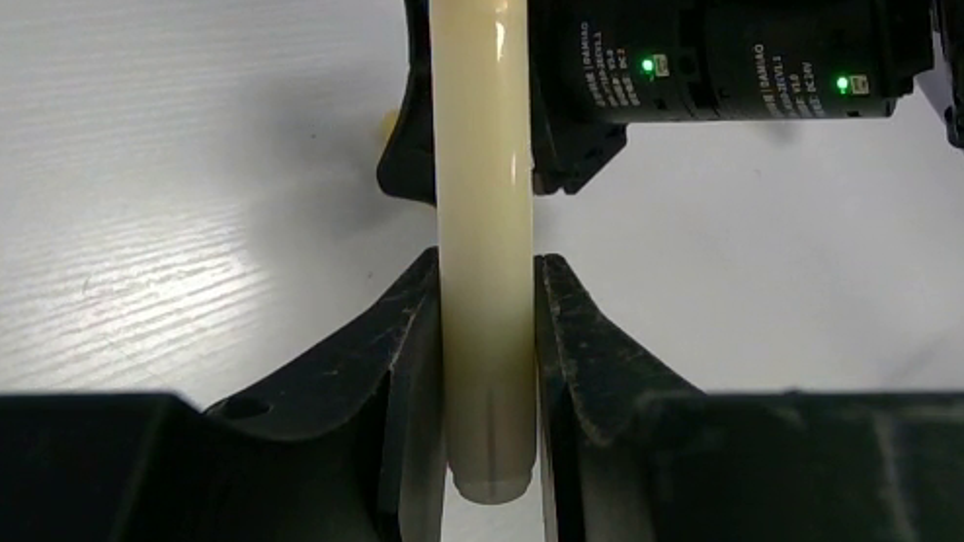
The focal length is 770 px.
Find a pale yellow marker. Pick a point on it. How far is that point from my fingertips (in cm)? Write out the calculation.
Where the fingertips would meet: pixel (494, 266), depth ≈ 14.9 cm
Pale yellow marker: pixel (481, 172), depth ≈ 10.6 cm
Ahead = object depth - fingertip depth = 10.6 - 14.9 = -4.3 cm
Right of the fingertips ≈ 0.0 cm
Down from the fingertips ≈ -1.8 cm
Total distance = √(ahead² + right² + down²) = √((-4.3)² + 0.0² + (-1.8)²) = 4.7 cm
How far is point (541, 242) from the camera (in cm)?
36.8
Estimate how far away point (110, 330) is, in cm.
25.4
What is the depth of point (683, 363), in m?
0.380
